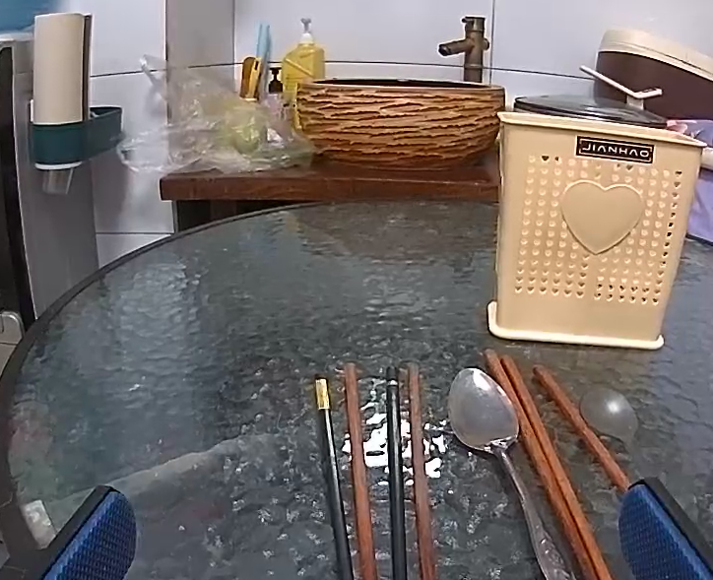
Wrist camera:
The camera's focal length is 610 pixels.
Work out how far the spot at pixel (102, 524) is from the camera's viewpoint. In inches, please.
3.8
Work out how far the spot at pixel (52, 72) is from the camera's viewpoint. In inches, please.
29.9
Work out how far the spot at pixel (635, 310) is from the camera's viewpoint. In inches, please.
15.8
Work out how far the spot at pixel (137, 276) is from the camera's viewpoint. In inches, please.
21.4
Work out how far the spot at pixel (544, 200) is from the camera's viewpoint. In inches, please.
15.1
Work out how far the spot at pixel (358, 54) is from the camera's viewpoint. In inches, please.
51.5
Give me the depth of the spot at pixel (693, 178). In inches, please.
14.0
